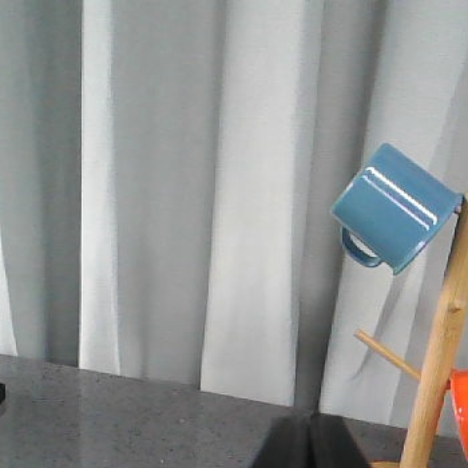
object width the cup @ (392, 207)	6.6 cm
